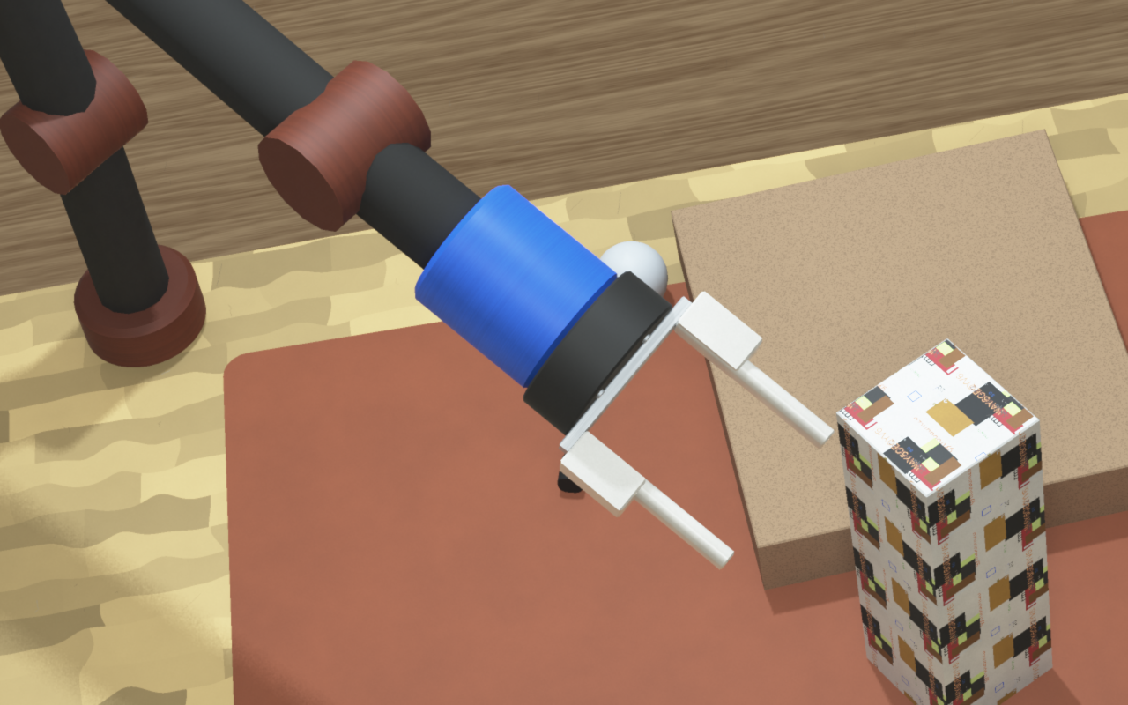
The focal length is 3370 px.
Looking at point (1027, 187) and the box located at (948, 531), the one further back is point (1027, 187).
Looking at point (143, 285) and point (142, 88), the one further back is point (142, 88).
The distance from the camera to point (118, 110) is 1.9 m.
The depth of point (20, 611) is 1.9 m.
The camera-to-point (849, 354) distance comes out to 1.9 m.
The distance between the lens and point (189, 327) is 2.0 m.
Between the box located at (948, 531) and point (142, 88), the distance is 1.6 m.
